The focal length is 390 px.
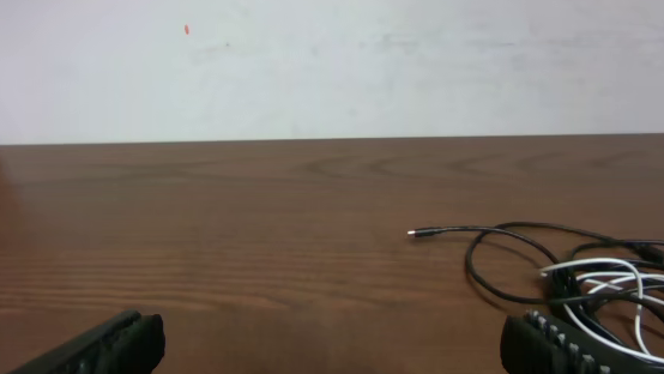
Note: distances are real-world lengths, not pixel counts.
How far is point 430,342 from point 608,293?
16.3cm

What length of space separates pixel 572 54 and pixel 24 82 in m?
0.803

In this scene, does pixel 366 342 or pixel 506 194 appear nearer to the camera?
pixel 366 342

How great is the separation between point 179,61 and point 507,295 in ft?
1.694

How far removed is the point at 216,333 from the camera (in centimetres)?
29.8

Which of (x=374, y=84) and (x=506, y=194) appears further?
(x=374, y=84)

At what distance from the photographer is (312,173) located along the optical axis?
52.2 centimetres

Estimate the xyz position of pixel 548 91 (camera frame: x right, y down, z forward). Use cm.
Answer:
(32.4, -14.3, 58.1)

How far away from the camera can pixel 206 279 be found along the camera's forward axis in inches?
13.78

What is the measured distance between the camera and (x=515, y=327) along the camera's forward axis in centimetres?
9.4

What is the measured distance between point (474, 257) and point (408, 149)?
0.245 meters

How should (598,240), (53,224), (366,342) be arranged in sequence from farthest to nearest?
1. (53,224)
2. (598,240)
3. (366,342)

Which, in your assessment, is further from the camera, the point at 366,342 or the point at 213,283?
the point at 213,283

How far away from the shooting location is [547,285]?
33.3 centimetres

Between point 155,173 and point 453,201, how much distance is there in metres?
0.393

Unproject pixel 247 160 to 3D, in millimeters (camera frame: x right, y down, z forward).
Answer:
(-121, -38, 559)

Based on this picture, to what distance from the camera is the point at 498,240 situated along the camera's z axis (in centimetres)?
38.9

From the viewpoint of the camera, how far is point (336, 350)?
0.283 m

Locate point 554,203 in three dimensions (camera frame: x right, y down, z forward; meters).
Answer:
(0.257, 0.019, 0.446)

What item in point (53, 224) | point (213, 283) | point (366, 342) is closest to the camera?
point (366, 342)

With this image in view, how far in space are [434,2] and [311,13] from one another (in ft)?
0.546

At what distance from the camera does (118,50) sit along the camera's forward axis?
0.557m

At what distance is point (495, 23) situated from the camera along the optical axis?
1.758ft
